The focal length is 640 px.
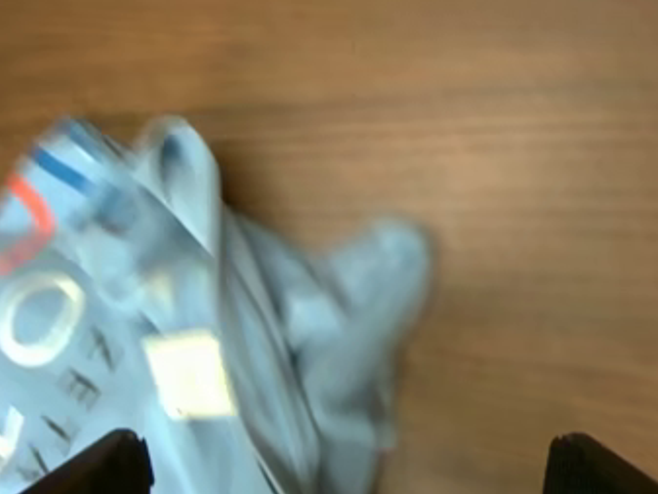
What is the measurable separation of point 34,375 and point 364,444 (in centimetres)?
13.6

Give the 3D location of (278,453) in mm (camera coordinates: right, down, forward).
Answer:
(-17, 72, 223)

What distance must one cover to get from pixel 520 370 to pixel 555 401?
0.064 ft

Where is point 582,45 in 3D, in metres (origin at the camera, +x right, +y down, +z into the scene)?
(0.111, -0.088, 0.270)

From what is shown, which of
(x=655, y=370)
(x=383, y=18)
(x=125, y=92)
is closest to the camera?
(x=655, y=370)

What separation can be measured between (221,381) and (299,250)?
91mm

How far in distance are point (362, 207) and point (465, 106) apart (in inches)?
2.53

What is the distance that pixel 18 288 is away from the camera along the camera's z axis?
10.49 inches

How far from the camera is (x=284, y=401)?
0.229 meters

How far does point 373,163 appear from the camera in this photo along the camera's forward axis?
28.4 centimetres

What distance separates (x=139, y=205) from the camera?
0.820 ft

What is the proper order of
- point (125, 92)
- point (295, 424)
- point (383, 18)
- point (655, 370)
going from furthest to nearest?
1. point (125, 92)
2. point (383, 18)
3. point (655, 370)
4. point (295, 424)

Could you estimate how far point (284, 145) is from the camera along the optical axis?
29.2 cm

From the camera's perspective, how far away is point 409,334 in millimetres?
280

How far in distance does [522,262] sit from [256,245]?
116 mm

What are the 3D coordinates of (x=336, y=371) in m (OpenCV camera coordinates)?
(0.004, 0.051, 0.261)

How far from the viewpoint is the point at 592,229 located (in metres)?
0.268

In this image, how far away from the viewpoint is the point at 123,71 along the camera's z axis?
1.004 ft

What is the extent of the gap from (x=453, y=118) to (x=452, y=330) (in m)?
0.094

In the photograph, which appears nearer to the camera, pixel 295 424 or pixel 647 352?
pixel 295 424

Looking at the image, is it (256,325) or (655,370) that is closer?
(256,325)

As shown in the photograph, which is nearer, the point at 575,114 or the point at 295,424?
the point at 295,424

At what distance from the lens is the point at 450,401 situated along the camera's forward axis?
0.277 metres
